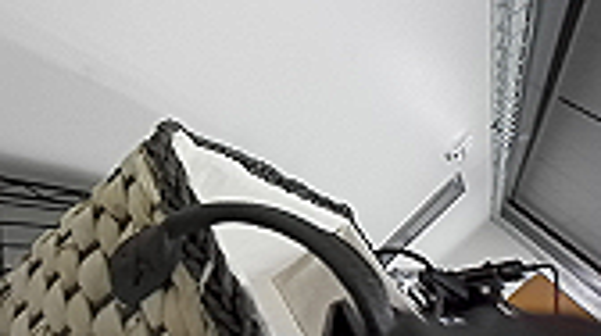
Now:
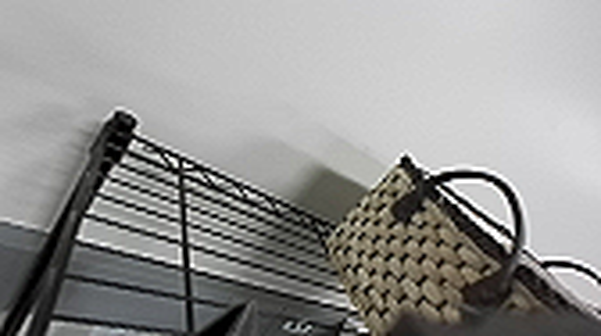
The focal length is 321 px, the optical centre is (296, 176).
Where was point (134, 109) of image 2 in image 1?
out of view
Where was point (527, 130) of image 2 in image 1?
[325, 63]
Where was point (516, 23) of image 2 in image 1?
out of view
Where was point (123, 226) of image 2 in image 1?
out of view
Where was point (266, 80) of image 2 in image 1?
out of view
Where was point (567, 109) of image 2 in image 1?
[365, 41]
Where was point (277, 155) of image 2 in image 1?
out of view
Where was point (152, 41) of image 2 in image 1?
out of view
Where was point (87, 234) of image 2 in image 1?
out of view
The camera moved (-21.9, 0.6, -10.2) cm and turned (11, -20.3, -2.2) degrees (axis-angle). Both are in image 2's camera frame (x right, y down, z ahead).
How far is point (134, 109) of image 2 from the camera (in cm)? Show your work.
Match in image 1: out of view, so can't triangulate
Depth by eye ~ 41.0 cm
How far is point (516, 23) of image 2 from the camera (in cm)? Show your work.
Match in image 1: out of view, so can't triangulate
Depth by eye ~ 53.9 cm
